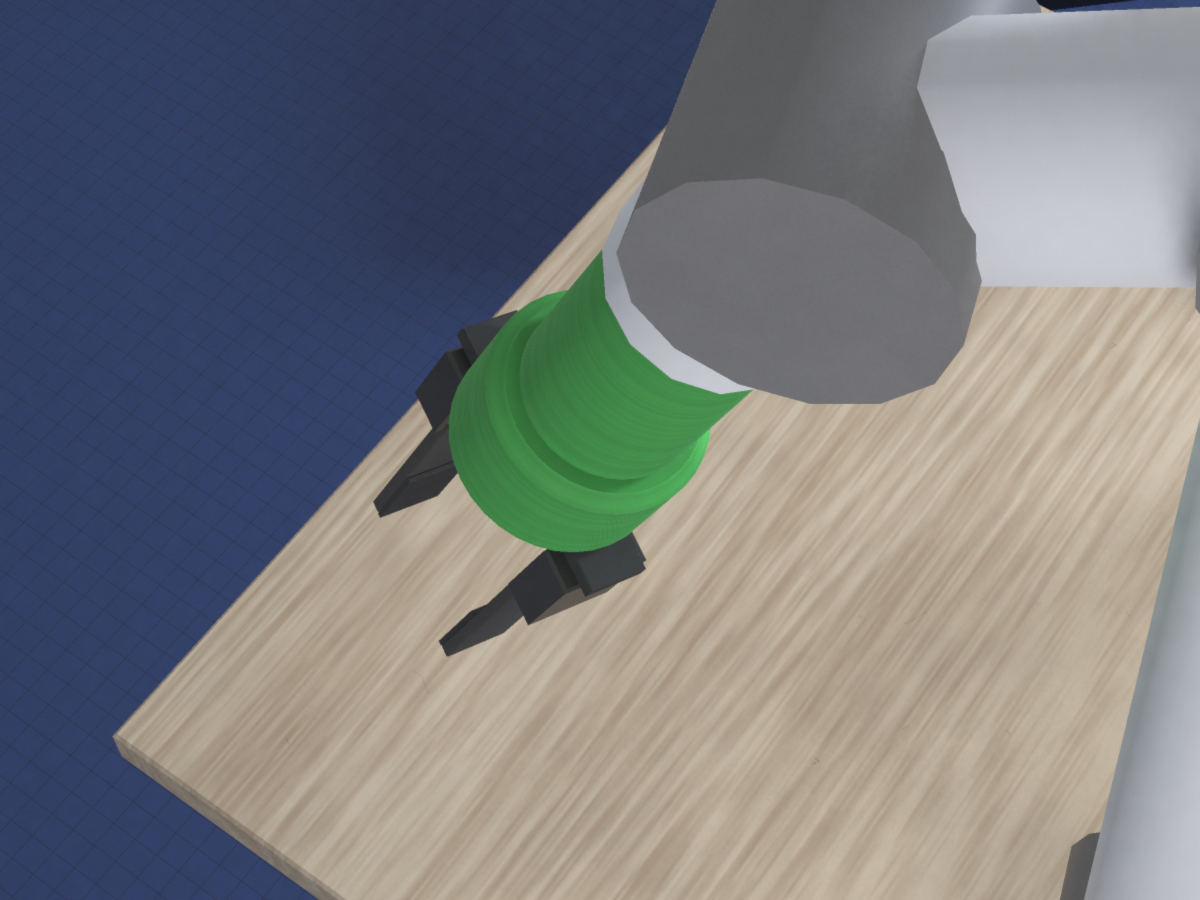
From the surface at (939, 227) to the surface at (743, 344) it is 6 cm.
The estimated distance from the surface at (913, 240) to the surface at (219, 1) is 224 cm.
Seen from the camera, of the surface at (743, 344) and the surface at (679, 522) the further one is the surface at (679, 522).
